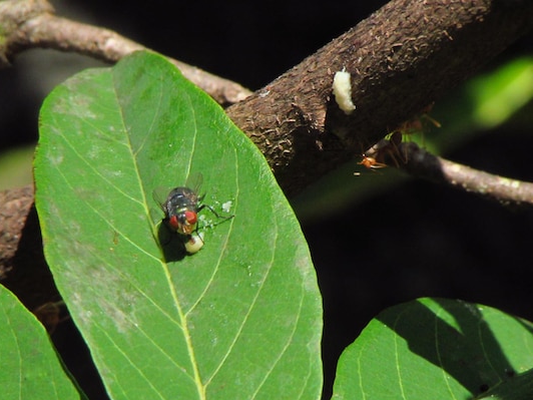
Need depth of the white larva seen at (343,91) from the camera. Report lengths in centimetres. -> Its depth is about 16.2 cm.
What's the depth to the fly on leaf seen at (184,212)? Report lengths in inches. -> Depth: 6.3 in.
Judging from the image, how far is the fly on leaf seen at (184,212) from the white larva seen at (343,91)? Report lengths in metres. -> Around 0.030 m.
